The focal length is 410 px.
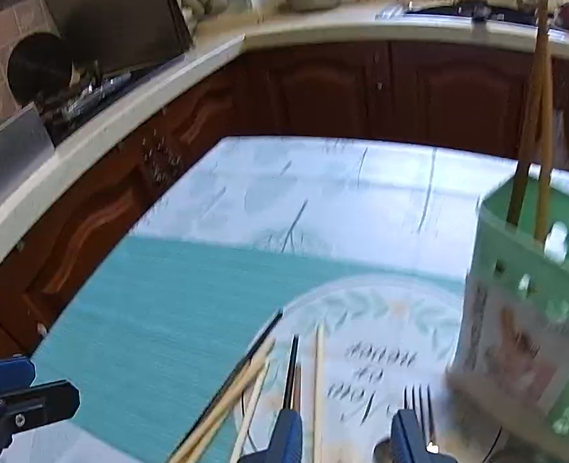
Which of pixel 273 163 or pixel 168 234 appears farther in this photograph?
pixel 273 163

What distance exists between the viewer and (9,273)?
1.431 feet

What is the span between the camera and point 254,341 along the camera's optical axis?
0.311m

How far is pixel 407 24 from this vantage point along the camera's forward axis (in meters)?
0.767

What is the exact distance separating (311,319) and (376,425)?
0.105 metres

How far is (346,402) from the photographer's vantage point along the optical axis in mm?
252

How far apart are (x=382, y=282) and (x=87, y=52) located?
1086 mm

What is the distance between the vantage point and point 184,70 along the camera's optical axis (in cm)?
73.0

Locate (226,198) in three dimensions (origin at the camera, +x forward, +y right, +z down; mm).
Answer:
(491, -71, -41)

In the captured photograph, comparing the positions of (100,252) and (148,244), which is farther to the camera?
(100,252)

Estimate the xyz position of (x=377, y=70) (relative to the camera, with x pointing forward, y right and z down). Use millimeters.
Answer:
(858, 196, -377)

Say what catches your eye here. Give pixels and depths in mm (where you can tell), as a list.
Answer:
- dark chopstick [289, 390]: 267 mm
- fork [420, 410]

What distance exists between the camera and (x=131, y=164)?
648 millimetres

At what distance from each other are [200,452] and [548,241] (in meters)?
0.261

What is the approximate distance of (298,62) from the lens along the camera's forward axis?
91.4 centimetres

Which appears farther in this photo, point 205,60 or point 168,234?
point 205,60

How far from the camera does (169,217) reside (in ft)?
1.596
